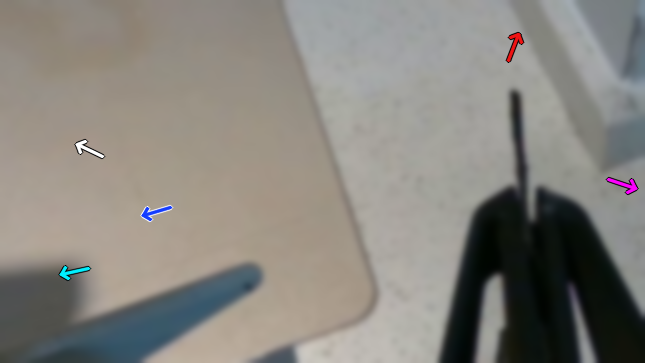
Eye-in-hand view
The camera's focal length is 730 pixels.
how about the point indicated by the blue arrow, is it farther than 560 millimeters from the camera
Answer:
No.
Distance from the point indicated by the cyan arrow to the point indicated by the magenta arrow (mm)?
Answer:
293 millimeters.
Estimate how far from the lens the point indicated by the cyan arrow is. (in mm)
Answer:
390 millimeters.
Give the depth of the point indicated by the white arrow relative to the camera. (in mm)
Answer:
430 millimeters.
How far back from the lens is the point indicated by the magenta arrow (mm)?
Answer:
351 millimeters.
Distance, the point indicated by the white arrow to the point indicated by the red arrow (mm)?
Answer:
253 millimeters.
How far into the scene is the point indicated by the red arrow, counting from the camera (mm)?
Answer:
413 millimeters.
